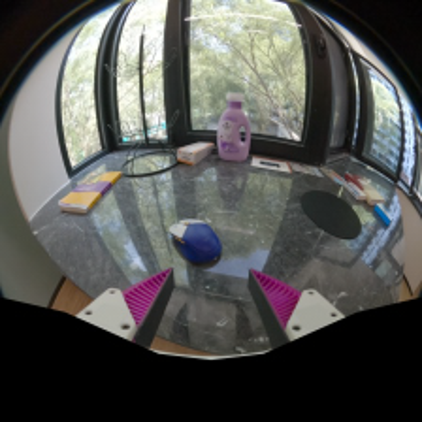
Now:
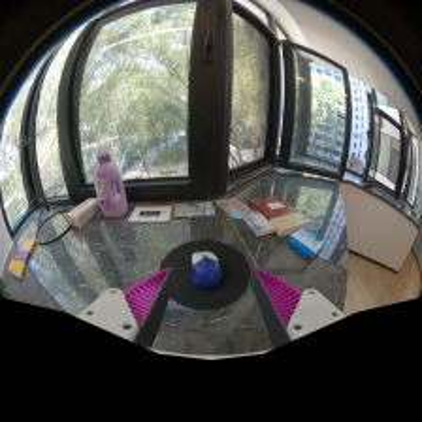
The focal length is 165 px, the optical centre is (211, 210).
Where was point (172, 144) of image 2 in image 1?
[289, 111]
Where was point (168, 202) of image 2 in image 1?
[281, 159]
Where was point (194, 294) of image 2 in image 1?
[333, 226]
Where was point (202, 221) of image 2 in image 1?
[316, 179]
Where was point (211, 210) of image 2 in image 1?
[319, 173]
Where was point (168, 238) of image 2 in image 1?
[296, 184]
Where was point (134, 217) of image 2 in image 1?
[256, 164]
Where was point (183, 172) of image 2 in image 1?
[295, 137]
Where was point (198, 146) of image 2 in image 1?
[315, 117]
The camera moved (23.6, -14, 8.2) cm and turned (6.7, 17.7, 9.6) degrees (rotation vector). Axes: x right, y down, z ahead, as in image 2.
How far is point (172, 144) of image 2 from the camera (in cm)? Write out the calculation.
In image 1: (289, 111)
Lens distortion: too large to triangulate
Depth by eye ≈ 60.9 cm
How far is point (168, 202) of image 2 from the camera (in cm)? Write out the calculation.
In image 1: (281, 159)
Lens distortion: too large to triangulate
Depth by eye ≈ 66.6 cm
